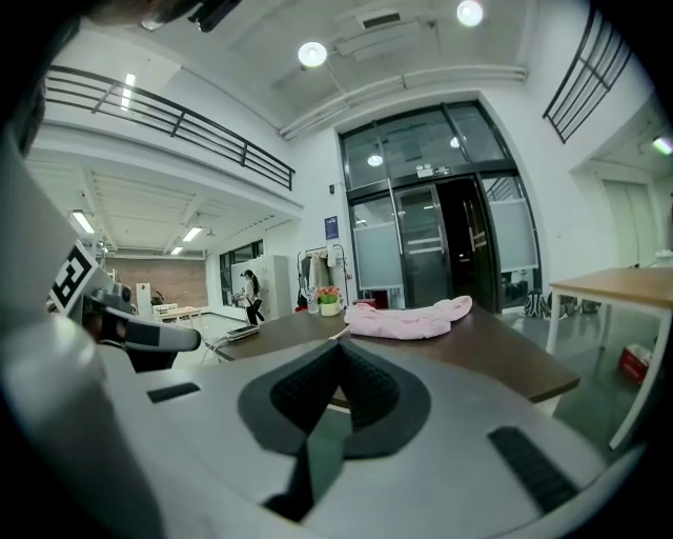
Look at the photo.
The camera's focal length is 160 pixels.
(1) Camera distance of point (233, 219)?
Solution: The distance between the lens and point (233, 219) is 3539 millimetres.
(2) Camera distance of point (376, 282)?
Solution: The distance between the lens and point (376, 282) is 3032 millimetres.
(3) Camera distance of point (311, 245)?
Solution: The distance between the lens and point (311, 245) is 3305 millimetres.
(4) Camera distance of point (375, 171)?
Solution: The distance between the lens and point (375, 171) is 3072 millimetres.
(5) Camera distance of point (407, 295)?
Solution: The distance between the lens and point (407, 295) is 2645 millimetres.
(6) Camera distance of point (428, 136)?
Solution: The distance between the lens and point (428, 136) is 2537 millimetres.
